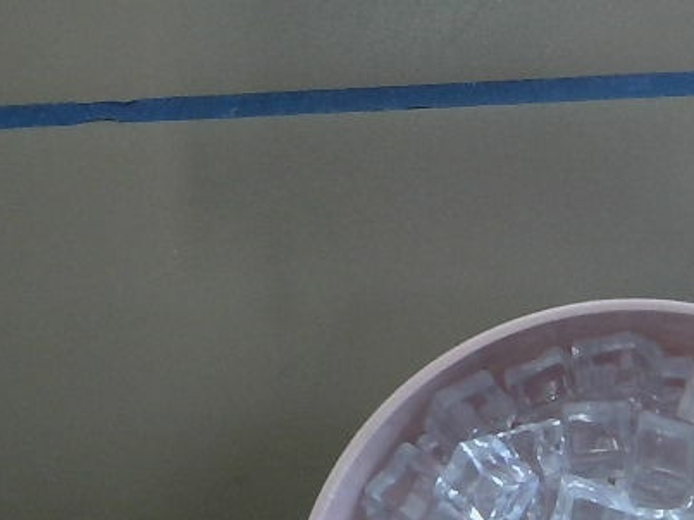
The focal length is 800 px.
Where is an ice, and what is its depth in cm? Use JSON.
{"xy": [667, 441], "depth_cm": 26.6}
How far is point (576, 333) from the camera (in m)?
0.26
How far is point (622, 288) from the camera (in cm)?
32.5
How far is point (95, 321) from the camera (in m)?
0.34
